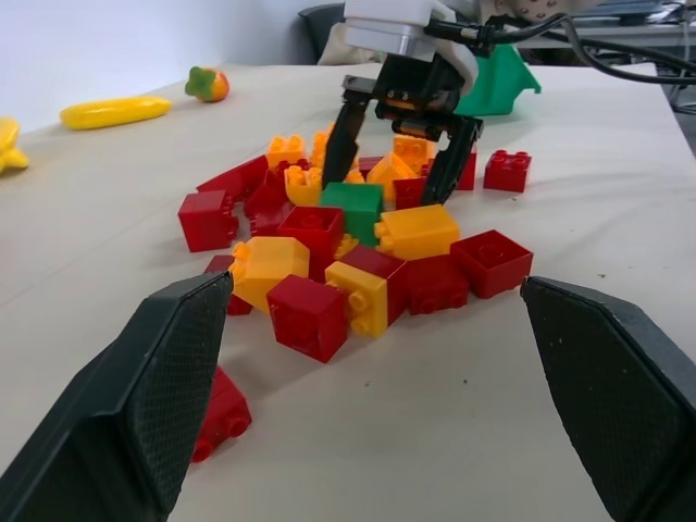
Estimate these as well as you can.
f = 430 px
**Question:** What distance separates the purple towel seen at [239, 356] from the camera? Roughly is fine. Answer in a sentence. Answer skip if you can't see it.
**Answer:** skip

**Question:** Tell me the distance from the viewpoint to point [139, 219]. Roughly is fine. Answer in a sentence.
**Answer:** Point [139, 219] lies at roughly 14 inches from the camera.

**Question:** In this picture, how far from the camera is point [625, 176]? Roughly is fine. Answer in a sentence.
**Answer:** Point [625, 176] sits 14 inches from the camera.

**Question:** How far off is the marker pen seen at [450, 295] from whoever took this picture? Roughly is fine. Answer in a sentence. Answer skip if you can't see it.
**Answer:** skip

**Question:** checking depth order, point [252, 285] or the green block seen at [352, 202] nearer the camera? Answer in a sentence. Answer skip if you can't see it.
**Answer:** In the depth comparison of point [252, 285] and the green block seen at [352, 202], the closer one is point [252, 285].

